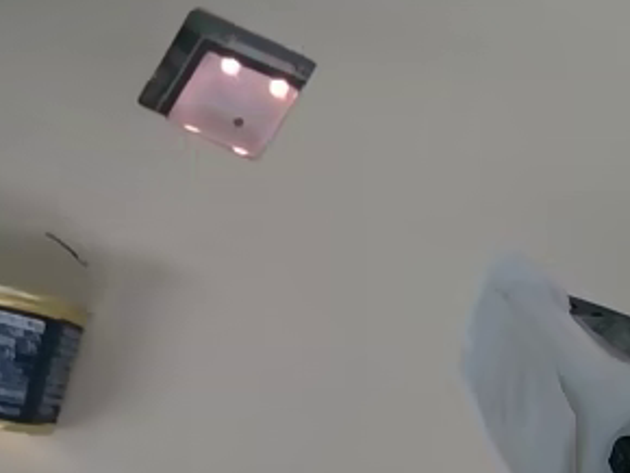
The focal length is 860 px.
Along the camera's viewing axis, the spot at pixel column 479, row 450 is 12.6 inches out.
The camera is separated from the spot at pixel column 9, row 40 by 14.9 inches.
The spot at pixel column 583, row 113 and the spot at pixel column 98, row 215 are 7.9 inches apart.
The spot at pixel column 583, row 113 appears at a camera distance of 14.0 inches.
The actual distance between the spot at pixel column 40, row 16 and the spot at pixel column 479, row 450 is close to 10.4 inches.
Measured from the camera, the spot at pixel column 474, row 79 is 14.3 inches away.
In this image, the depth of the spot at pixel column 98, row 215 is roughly 13.9 inches.
